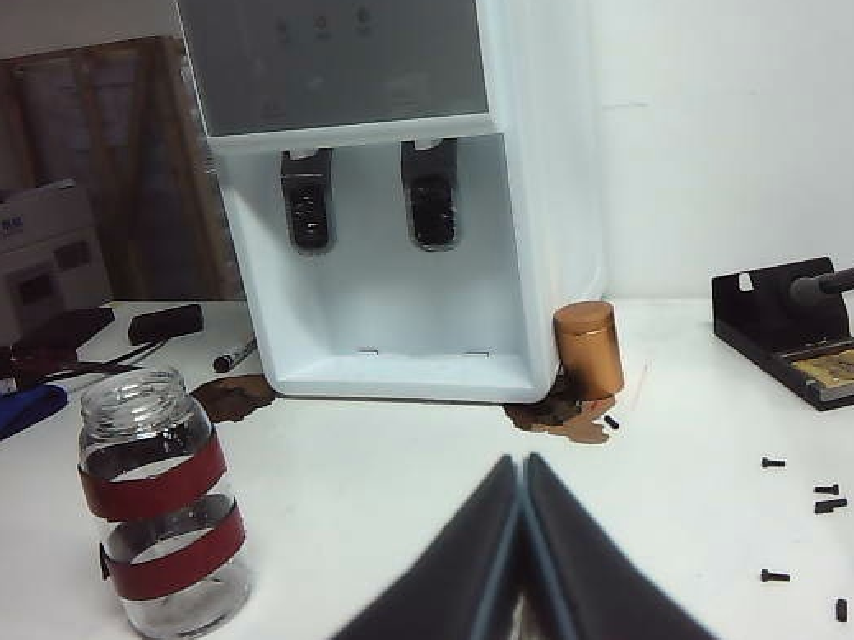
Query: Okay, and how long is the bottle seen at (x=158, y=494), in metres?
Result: 0.136m
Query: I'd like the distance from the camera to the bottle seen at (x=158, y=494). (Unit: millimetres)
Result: 351mm
